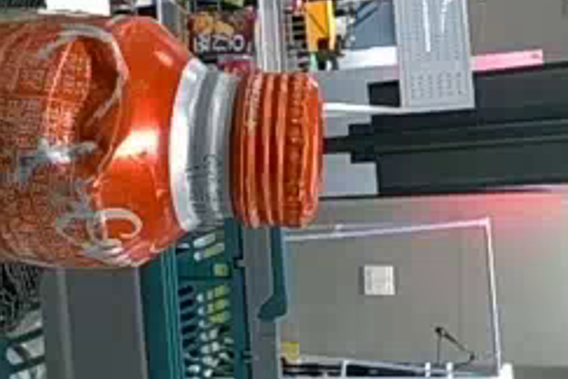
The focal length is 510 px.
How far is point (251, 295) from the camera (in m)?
0.500
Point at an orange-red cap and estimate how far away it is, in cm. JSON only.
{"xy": [276, 139], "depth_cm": 12.5}
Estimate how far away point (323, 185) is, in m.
2.239
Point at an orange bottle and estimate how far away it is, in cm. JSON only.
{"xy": [31, 136], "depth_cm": 11.8}
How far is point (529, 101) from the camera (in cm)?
137.5
